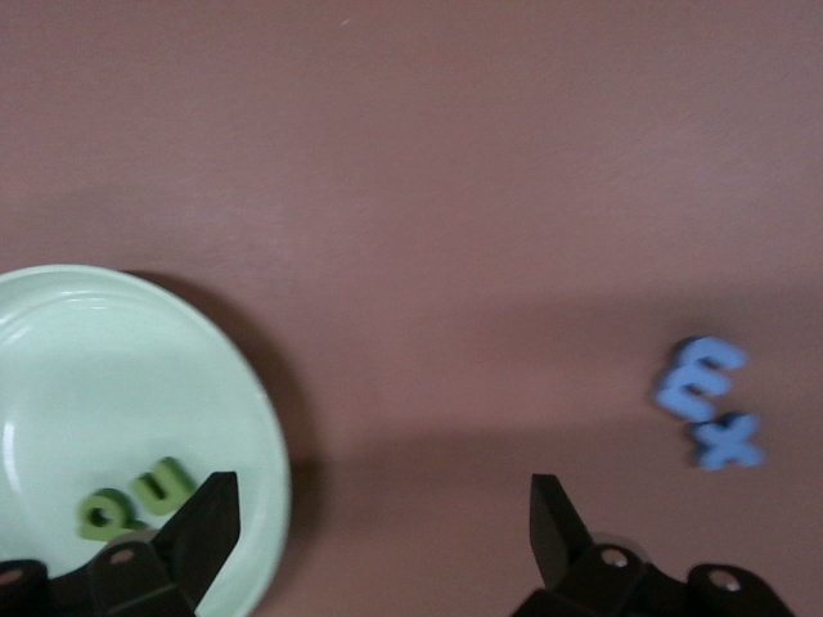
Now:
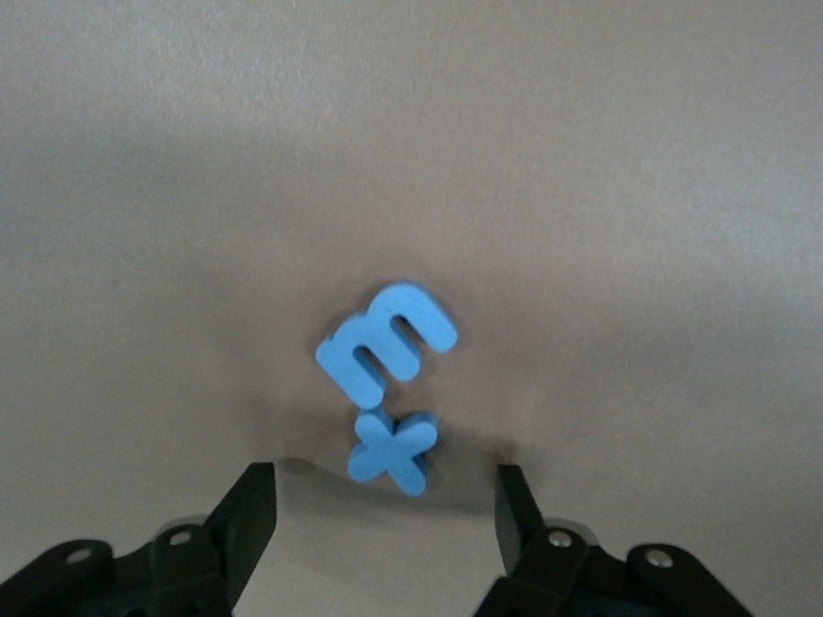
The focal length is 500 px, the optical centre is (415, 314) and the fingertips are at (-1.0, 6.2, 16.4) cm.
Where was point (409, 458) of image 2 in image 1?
[744, 441]
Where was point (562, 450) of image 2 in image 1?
out of view
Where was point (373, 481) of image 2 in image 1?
[722, 466]
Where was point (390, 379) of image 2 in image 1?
[711, 398]
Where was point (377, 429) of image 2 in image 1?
[712, 433]
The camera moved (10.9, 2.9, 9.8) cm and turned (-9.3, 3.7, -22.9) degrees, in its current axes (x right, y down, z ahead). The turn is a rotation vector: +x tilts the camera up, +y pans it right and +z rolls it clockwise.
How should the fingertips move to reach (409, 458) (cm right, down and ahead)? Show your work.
In image 1: (744, 441)
Lens distortion: small
With the camera's turn undone = (744, 441) rotated by (9.3, -3.7, 22.9) degrees = (634, 458)
Disparity in x = 634 - 409 = 225 px
Pixels from centre = 634 - 415 = 219 px
Depth = (focal length * move right - pixels from centre * move ahead) / disparity = (500 * 10.9 - 219 * 9.8) / 225 = (5450 - 2146.2) / 225 = 3303.8 / 225 = 14.7 cm
Right of the camera = (x - centre x) * depth / focal length = (409 - 415) * 14.7 / 500 = -0.2 cm
Down from the camera = (y - centre y) * depth / focal length = (458 - 314) * 14.7 / 500 = 4.2 cm
From the fingertips = (right, down, depth) - fingertips = (-0.2, 4.2, 14.7) - (-1.0, 6.2, 16.4) = (0.8, -2.0, -1.7) cm
Between the fingers? no
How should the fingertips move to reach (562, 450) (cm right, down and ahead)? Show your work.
In image 1: out of view, so can't triangulate
Depth by eye ≈ 14.9 cm
Right of the camera = (x - centre x) * depth / focal length = (562 - 415) * 14.9 / 500 = 4.4 cm
Down from the camera = (y - centre y) * depth / focal length = (450 - 314) * 14.9 / 500 = 4.1 cm
From the fingertips = (right, down, depth) - fingertips = (4.4, 4.1, 14.9) - (-1.0, 6.2, 16.4) = (5.4, -2.1, -1.5) cm
Between the fingers? no
